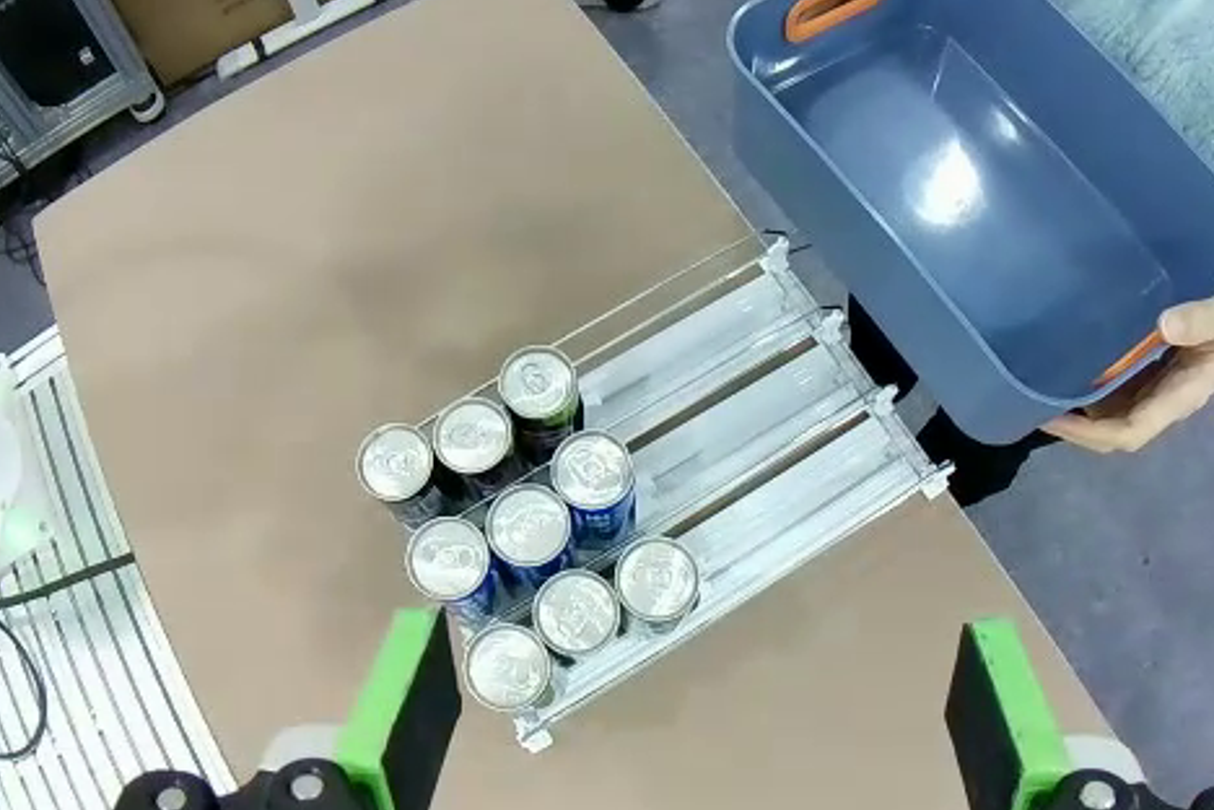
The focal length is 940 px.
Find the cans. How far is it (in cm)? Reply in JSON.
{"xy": [512, 523], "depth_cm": 55.8}
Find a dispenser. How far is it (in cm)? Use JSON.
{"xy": [756, 382], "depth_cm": 74.9}
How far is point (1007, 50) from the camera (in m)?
0.54
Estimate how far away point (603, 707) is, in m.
0.66
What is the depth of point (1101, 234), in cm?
53.4
